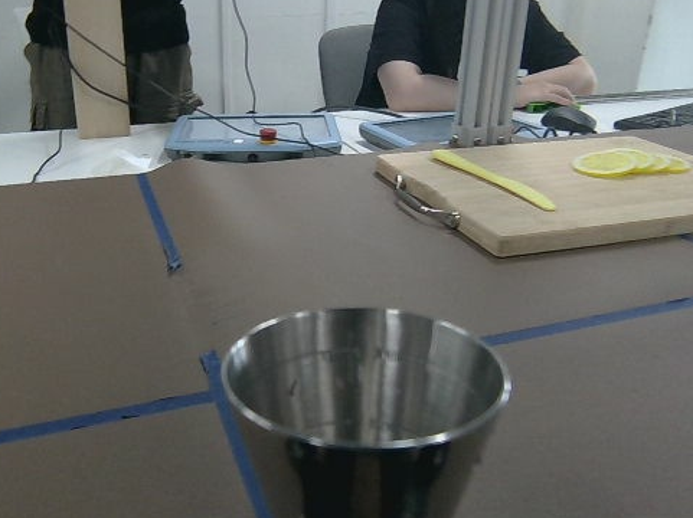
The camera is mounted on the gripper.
What depth would a depth sensor at the camera report for point 45,347 in mm? -> 377 millimetres
What depth would a depth sensor at the camera report for point 91,417 in mm? -> 322 millimetres
What depth would a depth sensor at the camera report for point 617,274 in mm? -> 494 millimetres
What depth would a depth sensor at the camera report for point 408,320 in mm? -> 249 millimetres
What depth would a depth sensor at the camera report for point 408,84 in mm? -> 1456 millimetres
